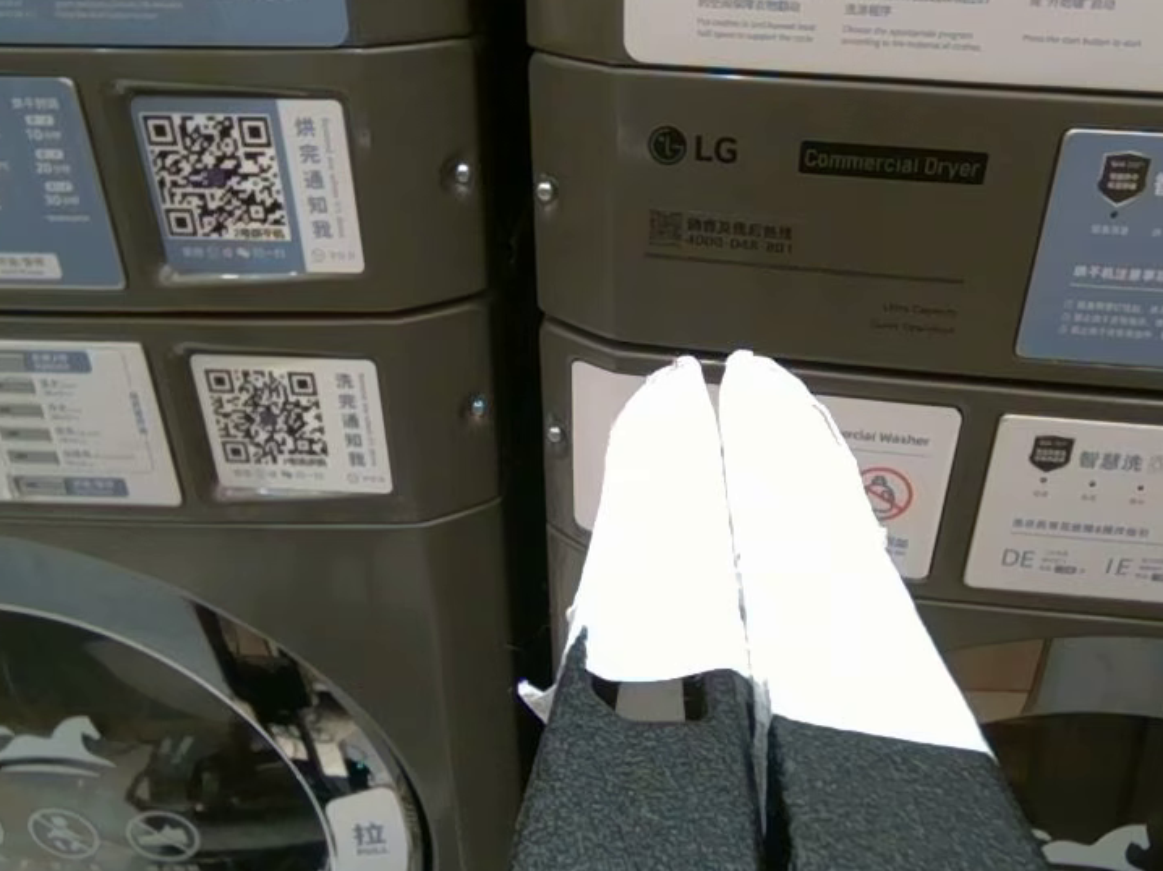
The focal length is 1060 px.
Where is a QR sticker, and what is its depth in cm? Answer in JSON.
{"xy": [216, 177], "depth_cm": 50.0}
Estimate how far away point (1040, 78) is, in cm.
41.4
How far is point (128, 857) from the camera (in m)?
0.793
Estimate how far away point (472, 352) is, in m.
0.570
